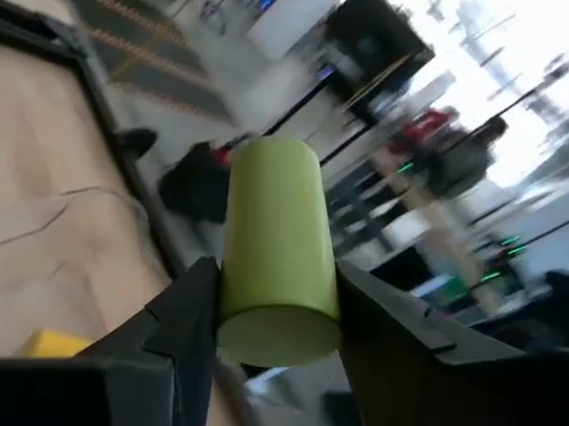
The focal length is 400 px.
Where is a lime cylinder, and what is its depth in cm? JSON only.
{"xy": [277, 249], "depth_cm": 9.1}
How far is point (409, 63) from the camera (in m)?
2.65
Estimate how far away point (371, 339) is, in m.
0.08
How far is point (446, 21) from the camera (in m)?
3.30
